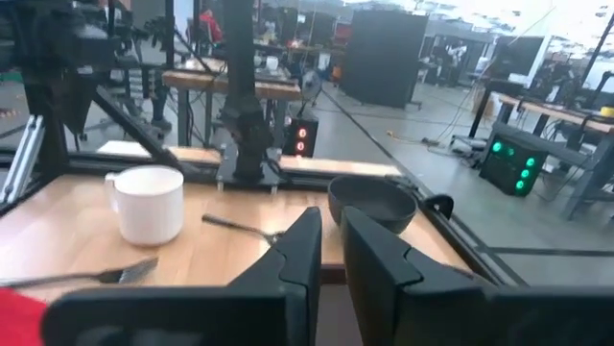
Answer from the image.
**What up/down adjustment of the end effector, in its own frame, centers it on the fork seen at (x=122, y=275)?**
Down 0.194 meters.

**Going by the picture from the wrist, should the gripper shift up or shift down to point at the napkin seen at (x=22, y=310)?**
Down.

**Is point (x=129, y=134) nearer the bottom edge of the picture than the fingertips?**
No.

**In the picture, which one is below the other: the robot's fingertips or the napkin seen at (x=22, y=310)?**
The napkin seen at (x=22, y=310).

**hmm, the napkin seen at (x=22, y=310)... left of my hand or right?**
Left.

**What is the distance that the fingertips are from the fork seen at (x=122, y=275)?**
0.370 meters.

